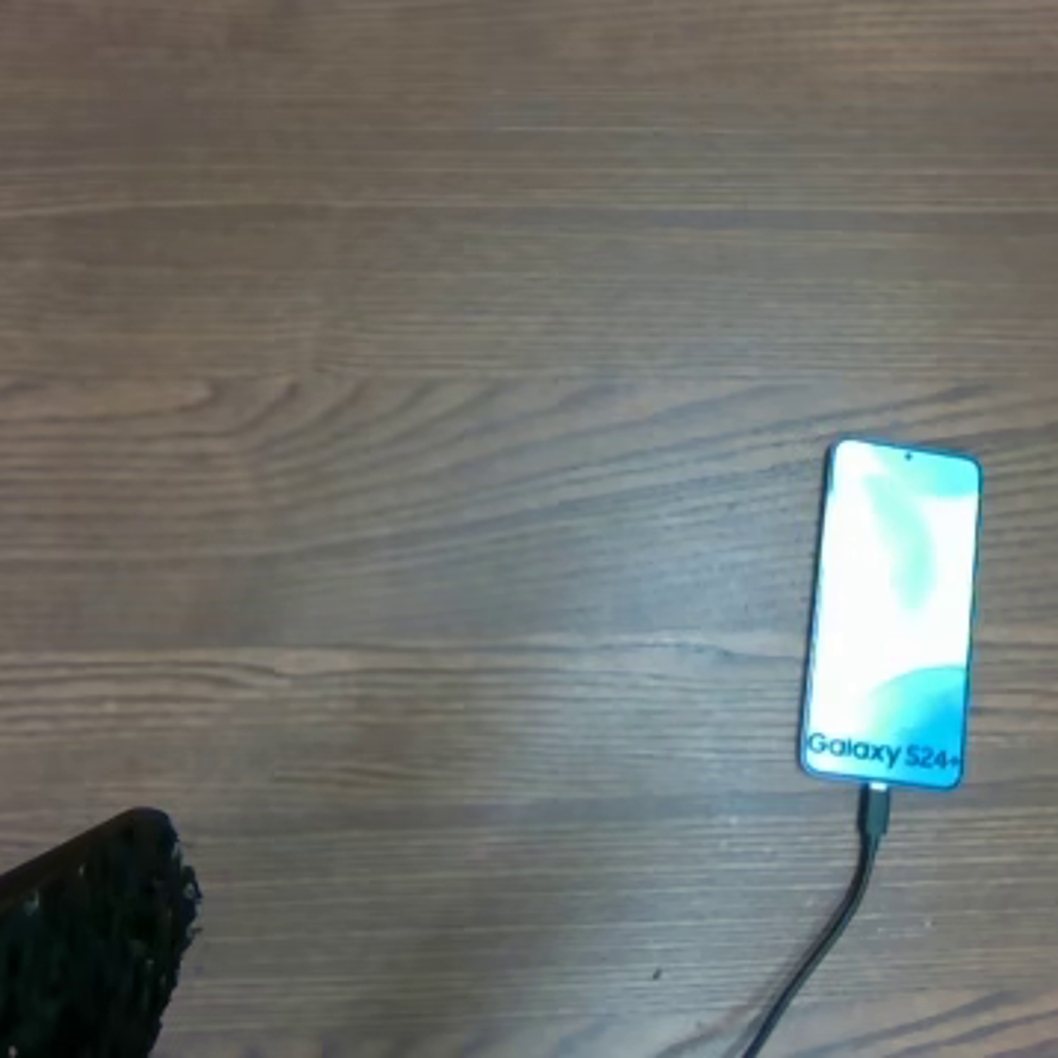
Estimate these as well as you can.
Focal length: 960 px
the phone at [893, 610] width, estimated:
3.0 inches
estimated depth of the phone at [893, 610]:
17.5 inches
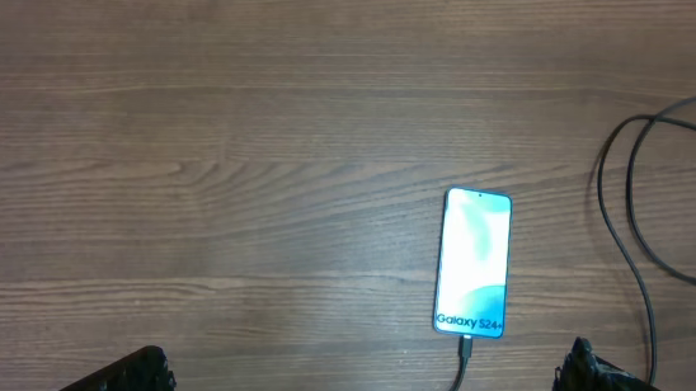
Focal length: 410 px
estimated depth of the phone at [474, 258]:
17.6 inches
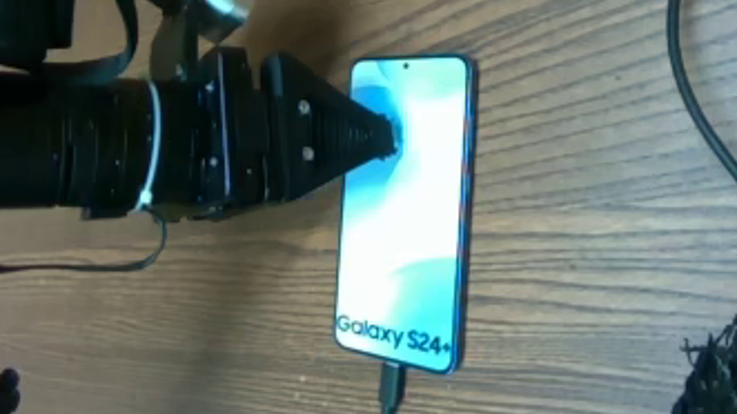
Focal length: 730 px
estimated depth of the phone at [401, 286]:
14.7 inches
